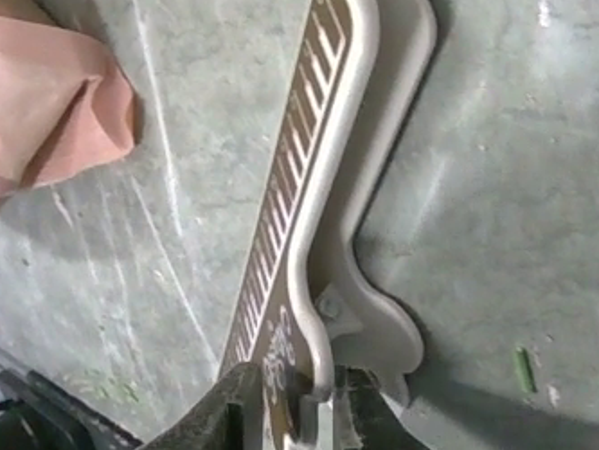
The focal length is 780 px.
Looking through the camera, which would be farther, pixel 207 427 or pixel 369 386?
pixel 369 386

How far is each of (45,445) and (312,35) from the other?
17.21 inches

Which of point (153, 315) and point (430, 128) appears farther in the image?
point (153, 315)

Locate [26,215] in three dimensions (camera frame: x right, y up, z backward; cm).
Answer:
(-11.8, 0.4, -34.3)

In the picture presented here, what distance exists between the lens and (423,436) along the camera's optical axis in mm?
151

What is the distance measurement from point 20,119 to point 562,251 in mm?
153

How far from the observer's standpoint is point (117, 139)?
20.5cm

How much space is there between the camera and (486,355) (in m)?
0.125

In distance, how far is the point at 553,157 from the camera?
0.099 m

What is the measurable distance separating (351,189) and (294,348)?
0.033 meters

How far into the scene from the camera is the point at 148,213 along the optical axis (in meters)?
0.224

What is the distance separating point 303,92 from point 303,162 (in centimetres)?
1.1

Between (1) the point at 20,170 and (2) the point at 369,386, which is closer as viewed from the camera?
(2) the point at 369,386

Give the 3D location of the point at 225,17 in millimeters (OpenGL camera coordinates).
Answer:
(-14, 38, -150)

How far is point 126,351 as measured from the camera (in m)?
0.305

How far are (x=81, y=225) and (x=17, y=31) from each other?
100 millimetres

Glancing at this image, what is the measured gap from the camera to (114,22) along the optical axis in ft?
0.623

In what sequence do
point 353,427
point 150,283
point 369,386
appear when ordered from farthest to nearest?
point 150,283 > point 369,386 > point 353,427

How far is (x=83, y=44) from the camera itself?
196mm

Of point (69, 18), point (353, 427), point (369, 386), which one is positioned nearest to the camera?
point (353, 427)

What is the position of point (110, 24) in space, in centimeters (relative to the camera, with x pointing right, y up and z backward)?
(-4.5, 4.8, -19.3)

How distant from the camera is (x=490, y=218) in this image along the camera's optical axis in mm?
113

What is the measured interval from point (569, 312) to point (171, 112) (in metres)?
0.110
